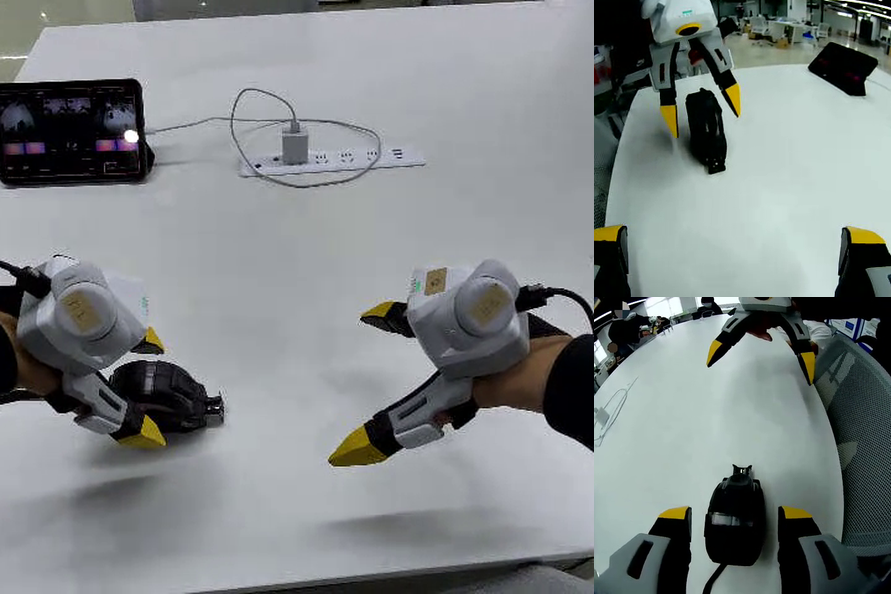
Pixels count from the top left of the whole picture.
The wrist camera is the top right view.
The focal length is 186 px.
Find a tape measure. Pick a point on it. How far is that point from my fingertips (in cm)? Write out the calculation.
Where the fingertips would meet: pixel (739, 221), depth: about 12.5 cm
Tape measure: pixel (706, 131), depth: about 24.0 cm
Forward = object depth - fingertip depth = 24.0 - 12.5 = 11.5 cm
Right of the fingertips: about -4.0 cm
Down from the fingertips: about -6.9 cm
Total distance = sqrt(forward^2 + right^2 + down^2) = sqrt(11.5^2 + (-4.0)^2 + (-6.9)^2) = 14.0 cm
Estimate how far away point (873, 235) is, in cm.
7.5
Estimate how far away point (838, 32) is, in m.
4.422
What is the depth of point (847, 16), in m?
4.057
